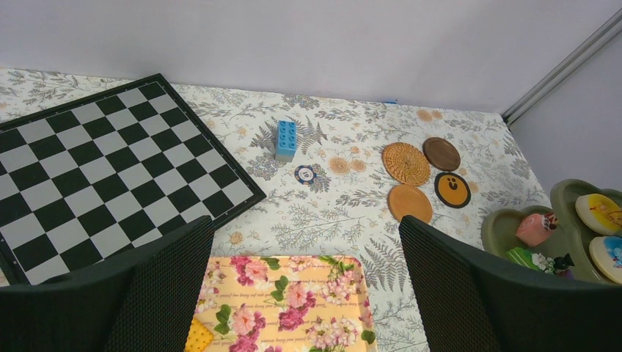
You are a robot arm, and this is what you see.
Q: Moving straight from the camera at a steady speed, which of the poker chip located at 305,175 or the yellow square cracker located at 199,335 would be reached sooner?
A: the yellow square cracker
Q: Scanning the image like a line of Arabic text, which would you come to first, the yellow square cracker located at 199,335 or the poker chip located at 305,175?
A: the poker chip
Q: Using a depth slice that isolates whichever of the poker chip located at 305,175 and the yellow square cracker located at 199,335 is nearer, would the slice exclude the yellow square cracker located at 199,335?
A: no
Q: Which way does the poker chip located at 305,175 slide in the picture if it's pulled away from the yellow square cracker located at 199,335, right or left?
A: right
